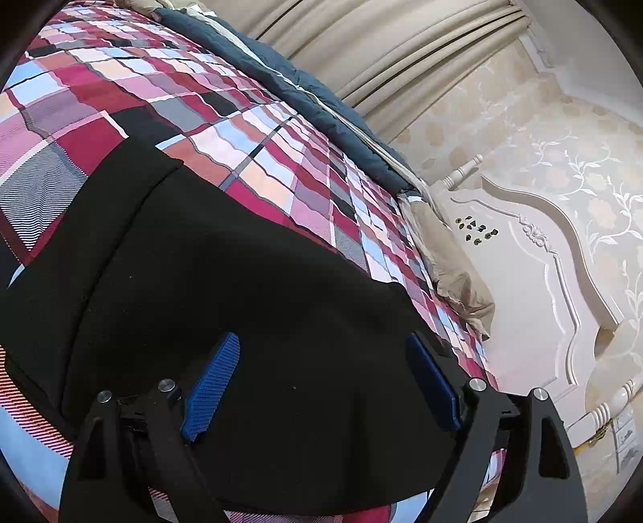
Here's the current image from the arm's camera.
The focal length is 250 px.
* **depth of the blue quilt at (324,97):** 28.9 inches
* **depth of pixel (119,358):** 2.6 inches
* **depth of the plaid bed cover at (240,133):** 11.3 inches
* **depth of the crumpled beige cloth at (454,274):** 23.2 inches
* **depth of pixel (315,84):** 28.8 inches
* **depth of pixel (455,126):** 51.8 inches
